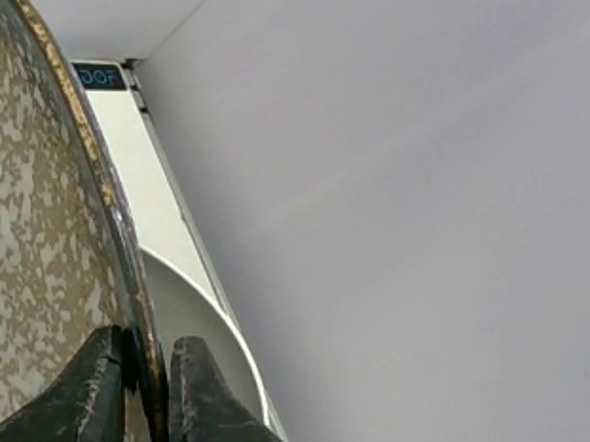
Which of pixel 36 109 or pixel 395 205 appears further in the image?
pixel 395 205

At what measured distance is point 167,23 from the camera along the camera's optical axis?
2.709 ft

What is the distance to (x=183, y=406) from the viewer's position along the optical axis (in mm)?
98

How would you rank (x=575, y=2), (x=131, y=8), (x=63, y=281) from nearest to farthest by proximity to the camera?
(x=63, y=281) < (x=575, y=2) < (x=131, y=8)

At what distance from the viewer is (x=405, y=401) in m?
0.729

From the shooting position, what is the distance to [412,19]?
2.251ft

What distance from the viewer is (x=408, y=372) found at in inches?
28.55

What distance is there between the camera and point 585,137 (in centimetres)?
61.7

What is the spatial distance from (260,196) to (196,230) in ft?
0.285

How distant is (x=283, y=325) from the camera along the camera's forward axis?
31.50 inches

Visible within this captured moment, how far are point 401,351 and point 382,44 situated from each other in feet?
0.938

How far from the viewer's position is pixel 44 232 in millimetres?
174

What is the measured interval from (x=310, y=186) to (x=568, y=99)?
0.820 feet

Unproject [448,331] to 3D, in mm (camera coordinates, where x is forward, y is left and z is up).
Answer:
(698, -137, -101)

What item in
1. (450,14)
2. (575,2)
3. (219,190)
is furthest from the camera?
(219,190)

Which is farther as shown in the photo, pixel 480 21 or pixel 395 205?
pixel 395 205

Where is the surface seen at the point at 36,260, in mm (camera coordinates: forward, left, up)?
(177, 64, -10)

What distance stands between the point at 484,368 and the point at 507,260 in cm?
10.0

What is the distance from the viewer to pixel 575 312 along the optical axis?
634mm

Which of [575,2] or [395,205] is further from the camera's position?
[395,205]

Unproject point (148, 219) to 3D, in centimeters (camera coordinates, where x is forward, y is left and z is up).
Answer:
(76.5, 15.2, 0.2)

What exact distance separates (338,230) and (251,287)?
129mm
